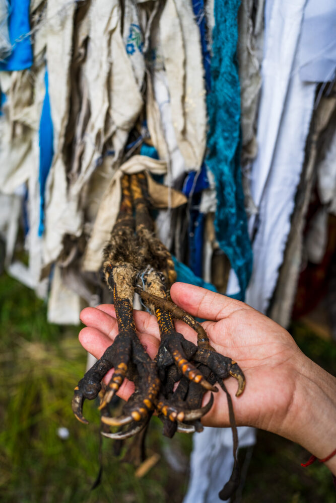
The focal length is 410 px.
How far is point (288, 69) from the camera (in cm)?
39.6
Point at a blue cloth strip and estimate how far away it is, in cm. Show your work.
Position in the image: (44, 151)
Opposite edges: (41, 235), (46, 69)
Apparent size = √((46 − 41)² + (235 − 69)²) = 166 px
Real size ≈ 18.0 cm
Depth = focal length × real size ÷ apparent size = 410 × 18.0 ÷ 166 = 44.5 cm
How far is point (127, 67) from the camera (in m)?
0.398
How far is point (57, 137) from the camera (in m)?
0.439
